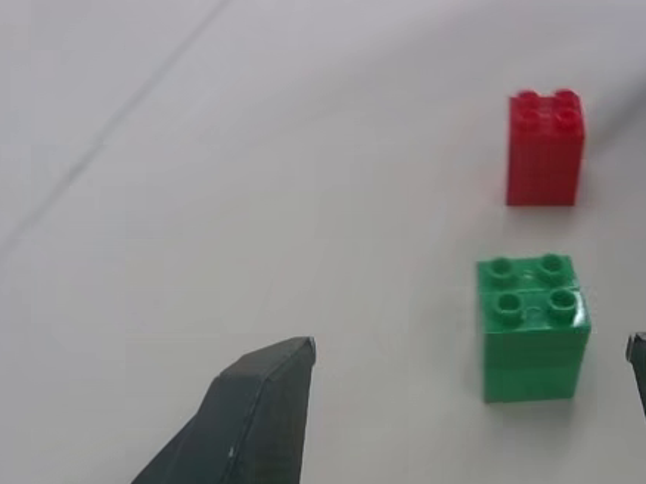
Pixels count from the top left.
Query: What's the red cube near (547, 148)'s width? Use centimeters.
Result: roughly 3.0 centimeters
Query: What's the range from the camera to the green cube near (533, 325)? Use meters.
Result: 0.170 meters.
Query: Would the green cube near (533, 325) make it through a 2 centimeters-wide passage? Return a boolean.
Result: false
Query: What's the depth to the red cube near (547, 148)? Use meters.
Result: It's about 0.234 meters away.
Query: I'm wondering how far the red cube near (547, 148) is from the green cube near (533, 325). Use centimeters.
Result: I get 9.7 centimeters.
